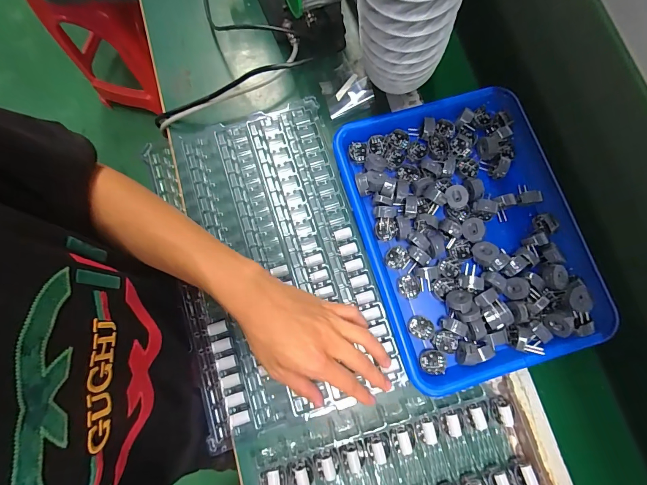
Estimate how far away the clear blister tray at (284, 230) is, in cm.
40.5
